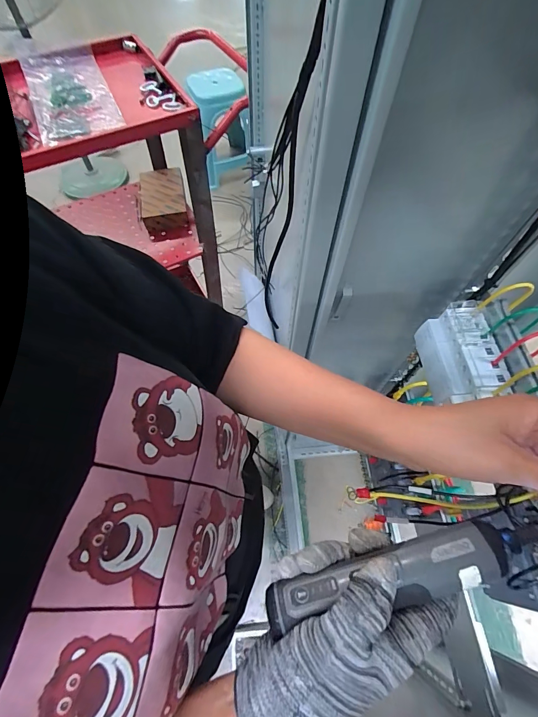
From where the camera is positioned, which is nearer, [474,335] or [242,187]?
[474,335]

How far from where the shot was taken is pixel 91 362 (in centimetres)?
27.7

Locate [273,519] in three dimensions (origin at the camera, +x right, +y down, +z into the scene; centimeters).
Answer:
(1.7, 58.0, 123.8)

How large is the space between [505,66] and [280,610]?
17.80 inches

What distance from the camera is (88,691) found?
0.162 m

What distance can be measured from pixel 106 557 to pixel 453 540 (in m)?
0.208

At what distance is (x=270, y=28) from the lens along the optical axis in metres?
0.911

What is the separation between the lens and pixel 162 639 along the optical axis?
0.191m

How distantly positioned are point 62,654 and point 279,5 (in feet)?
3.897

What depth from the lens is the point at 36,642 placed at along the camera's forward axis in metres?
0.157

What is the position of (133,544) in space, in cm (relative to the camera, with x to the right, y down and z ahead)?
(-7.6, 10.5, 19.3)

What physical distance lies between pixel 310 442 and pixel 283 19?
126.9 centimetres

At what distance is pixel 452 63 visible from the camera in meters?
0.284

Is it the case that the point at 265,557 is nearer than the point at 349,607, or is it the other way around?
the point at 349,607

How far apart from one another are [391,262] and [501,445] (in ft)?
1.037

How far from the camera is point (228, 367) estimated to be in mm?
334

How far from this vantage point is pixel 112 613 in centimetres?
18.0

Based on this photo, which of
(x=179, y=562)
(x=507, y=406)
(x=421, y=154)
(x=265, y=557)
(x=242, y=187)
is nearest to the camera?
(x=179, y=562)

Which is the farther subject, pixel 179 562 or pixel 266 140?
pixel 266 140

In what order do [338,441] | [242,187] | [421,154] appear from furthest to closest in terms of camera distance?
[242,187]
[421,154]
[338,441]

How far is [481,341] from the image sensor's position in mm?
424

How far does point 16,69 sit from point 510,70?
984 mm

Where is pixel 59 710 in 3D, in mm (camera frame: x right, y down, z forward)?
(-93, 157, 153)
